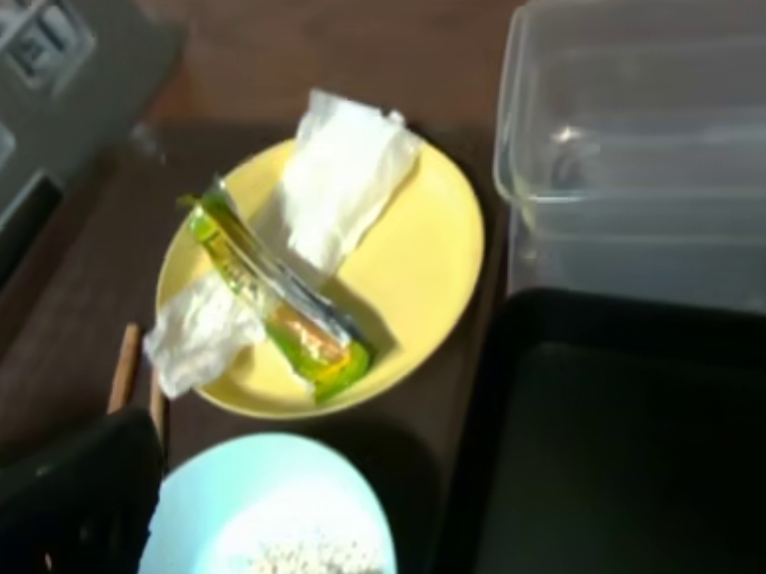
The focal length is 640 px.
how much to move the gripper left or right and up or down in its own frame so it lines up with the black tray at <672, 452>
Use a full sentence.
Aligning the claw with the black tray at <672, 452> in gripper coordinates takes 8.9 centimeters to the right and 13.4 centimeters down.

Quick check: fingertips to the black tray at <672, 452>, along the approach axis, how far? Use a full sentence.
Along the tool axis, the black tray at <672, 452> sits beyond the tool tip by 14.5 centimeters.

